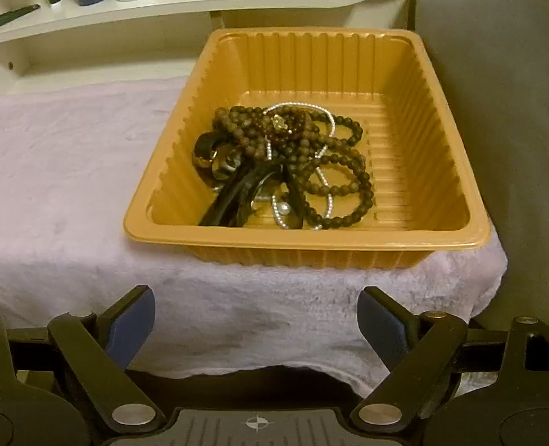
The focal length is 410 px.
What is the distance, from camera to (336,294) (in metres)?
0.303

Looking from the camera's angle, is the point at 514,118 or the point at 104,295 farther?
the point at 104,295

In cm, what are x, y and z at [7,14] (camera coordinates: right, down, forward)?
(-34.9, -26.5, 42.7)

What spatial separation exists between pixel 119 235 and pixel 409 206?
0.225m

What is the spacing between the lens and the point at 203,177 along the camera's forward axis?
1.041ft

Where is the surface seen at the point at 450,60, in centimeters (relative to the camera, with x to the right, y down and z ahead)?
(16.1, -14.3, 34.3)

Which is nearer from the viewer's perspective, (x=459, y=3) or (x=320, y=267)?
(x=320, y=267)

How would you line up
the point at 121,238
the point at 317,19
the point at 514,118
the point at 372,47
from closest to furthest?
the point at 514,118 < the point at 121,238 < the point at 372,47 < the point at 317,19

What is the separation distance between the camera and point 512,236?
0.939 feet

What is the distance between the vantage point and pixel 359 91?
42.0 centimetres

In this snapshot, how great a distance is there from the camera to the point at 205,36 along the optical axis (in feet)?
1.674

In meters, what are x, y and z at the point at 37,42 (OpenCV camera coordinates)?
(-0.350, -0.260, 0.516)

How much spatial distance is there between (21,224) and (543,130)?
0.422 metres

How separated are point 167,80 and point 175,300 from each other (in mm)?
265

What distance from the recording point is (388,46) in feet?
1.275

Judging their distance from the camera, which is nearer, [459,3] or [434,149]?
[434,149]

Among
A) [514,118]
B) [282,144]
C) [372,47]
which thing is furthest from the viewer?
[372,47]

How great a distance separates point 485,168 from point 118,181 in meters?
0.310

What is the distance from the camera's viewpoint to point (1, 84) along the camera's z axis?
1.589ft

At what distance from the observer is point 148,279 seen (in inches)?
12.02

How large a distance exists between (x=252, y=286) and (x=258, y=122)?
13.5 centimetres

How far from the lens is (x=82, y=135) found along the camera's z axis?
0.404 m

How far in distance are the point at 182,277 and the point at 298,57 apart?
24.7 cm
